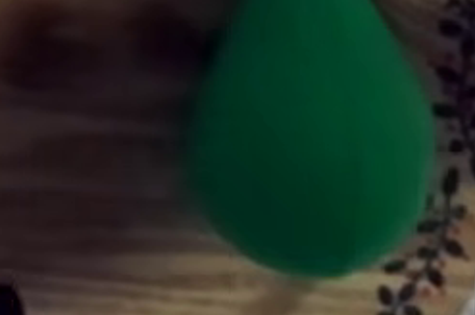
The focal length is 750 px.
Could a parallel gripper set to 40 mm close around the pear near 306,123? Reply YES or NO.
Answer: NO
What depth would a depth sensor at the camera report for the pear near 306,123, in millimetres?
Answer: 166 mm
